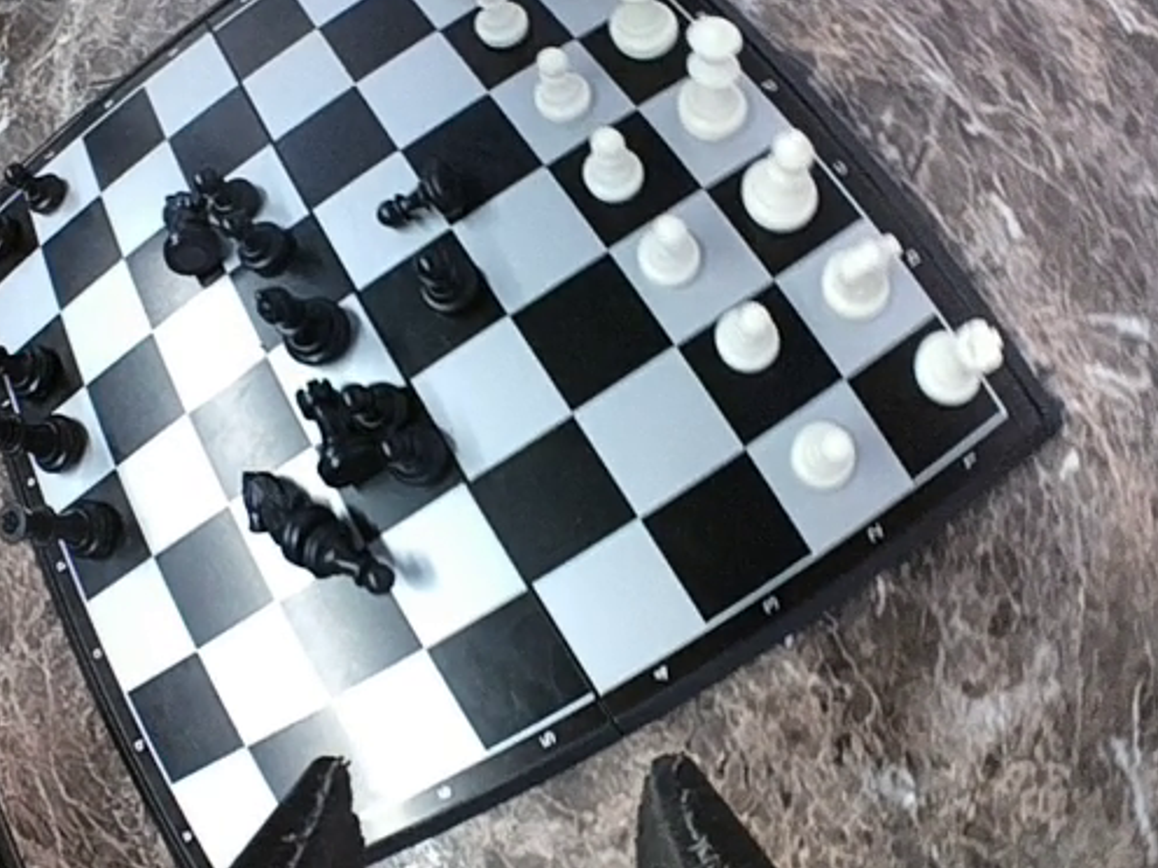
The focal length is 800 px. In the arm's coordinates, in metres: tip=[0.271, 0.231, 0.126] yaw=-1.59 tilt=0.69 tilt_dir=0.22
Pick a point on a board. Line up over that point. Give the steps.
Board: pixel (624, 540)
Spot straight below the gripper: (582, 683)
Error right in the image ≈ 0.011 m
Error up in the image ≈ 0.036 m
Image right, in the arm's axes = (cos(yaw), sin(yaw)) = (cos(-1.59), sin(-1.59)) = (-0.019, -1.000)
Image up, in the arm's axes = (-sin(yaw), cos(yaw)) = (1.000, -0.019)
Move = error right × image right + error up × image up = 0.011 × (-0.019, -1.000) + 0.036 × (1.000, -0.019) = (0.036, -0.012) m
Goal = tip + move = (0.271, 0.231) + (0.036, -0.012) = (0.307, 0.219) m
Length of the move = √(0.036² + (-0.012)²) = 0.038 m
Lined up to begin with (within 0.02 m)? 0.038 ≥ 0.02, so no
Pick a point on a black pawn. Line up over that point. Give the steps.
Black pawn: pixel (314, 327)
Spot straight below the gripper: (582, 683)
Error right in the image ≈ -0.071 m
Error up in the image ≈ 0.095 m
Image right, in the arm's axes = (cos(yaw), sin(yaw)) = (cos(-1.59), sin(-1.59)) = (-0.019, -1.000)
Image up, in the arm's axes = (-sin(yaw), cos(yaw)) = (1.000, -0.019)
Move = error right × image right + error up × image up = -0.071 × (-0.019, -1.000) + 0.095 × (1.000, -0.019) = (0.096, 0.069) m
Goal = tip + move = (0.271, 0.231) + (0.096, 0.069) = (0.367, 0.300) m
Length of the move = √(0.096² + 0.069²) = 0.118 m
Lined up to begin with (within 0.02 m)? 0.118 ≥ 0.02, so no
